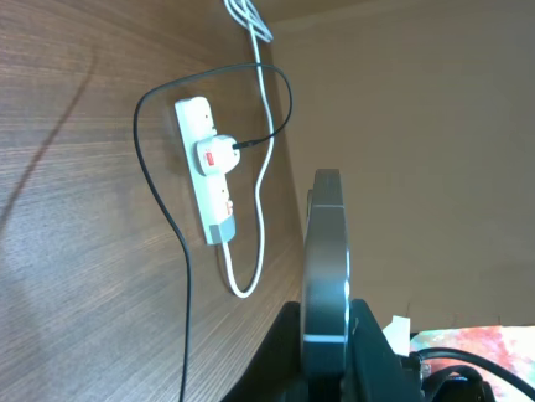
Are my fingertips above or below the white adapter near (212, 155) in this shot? Below
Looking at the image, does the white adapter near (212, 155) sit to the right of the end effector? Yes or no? No
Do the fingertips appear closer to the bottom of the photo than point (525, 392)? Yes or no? No
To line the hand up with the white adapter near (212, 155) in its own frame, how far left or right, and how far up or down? Left 142 mm and down 126 mm
